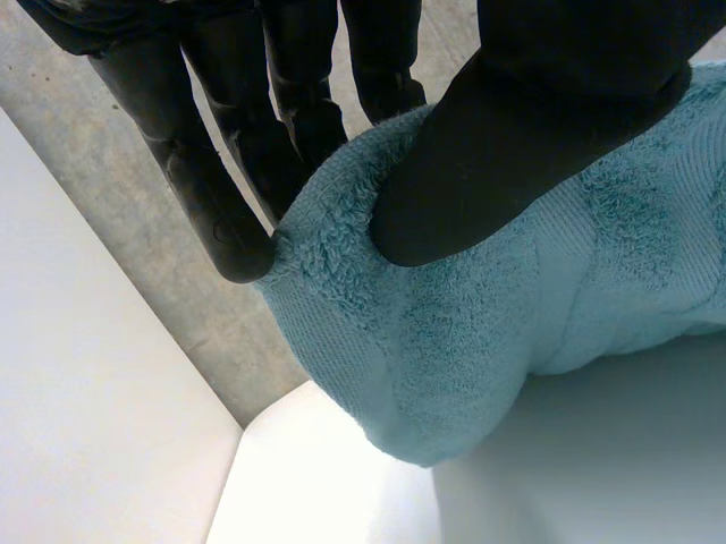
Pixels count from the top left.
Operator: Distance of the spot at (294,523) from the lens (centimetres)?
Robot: roughly 38.4 cm
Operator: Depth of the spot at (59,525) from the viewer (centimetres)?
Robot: roughly 31.7 cm
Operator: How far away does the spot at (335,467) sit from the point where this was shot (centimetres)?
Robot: roughly 42.6 cm
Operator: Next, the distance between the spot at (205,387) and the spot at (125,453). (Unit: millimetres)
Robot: roughly 218 mm
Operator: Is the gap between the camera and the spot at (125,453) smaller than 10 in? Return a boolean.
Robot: false
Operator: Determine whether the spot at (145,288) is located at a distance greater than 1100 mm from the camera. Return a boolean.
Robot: false
